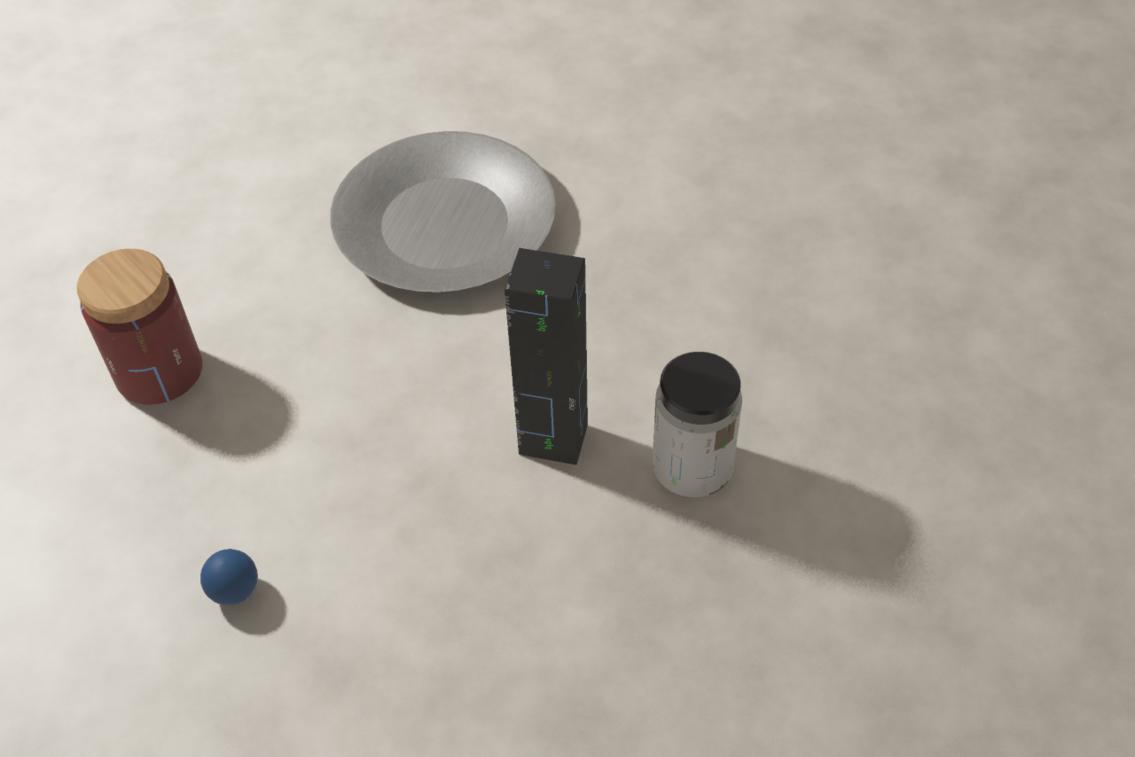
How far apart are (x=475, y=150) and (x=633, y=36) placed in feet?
0.753

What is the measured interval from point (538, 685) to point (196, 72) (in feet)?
2.383

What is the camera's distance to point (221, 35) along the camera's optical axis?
134.7 centimetres

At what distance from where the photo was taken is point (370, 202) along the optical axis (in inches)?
46.65

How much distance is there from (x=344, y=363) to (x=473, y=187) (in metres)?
0.217

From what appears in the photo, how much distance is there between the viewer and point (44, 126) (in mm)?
1270

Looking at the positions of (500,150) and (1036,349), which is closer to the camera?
(1036,349)

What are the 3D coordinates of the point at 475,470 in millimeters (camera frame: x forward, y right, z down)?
(1022, -69, 69)

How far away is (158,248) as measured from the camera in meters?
1.170

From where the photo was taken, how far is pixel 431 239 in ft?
3.819

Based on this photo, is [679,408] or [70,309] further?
[70,309]

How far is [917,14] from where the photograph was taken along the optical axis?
1344 mm

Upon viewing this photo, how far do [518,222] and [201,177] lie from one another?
11.64 inches

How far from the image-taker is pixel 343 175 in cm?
122.0

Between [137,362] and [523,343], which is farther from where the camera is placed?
[137,362]

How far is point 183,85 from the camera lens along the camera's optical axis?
4.270 ft

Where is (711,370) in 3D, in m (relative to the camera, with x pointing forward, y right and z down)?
(0.940, 0.100, -0.006)
